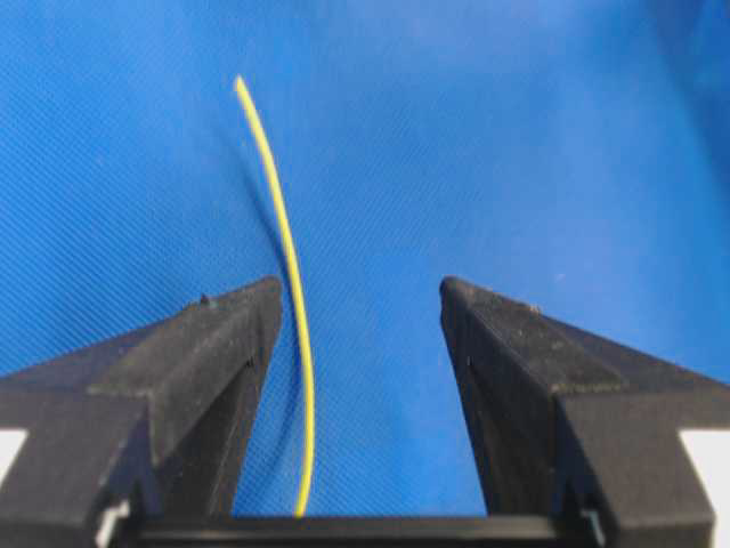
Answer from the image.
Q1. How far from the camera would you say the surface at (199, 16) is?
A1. Its depth is about 7 inches.

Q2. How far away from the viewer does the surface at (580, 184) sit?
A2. Somewhere near 9 inches.

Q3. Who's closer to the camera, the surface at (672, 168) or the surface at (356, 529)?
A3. The surface at (356, 529) is the nearer one.

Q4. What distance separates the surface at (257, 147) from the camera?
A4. Approximately 7 inches.

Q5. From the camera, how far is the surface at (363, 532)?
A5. 3 inches from the camera.

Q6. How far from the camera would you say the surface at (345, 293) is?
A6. 8 inches from the camera.

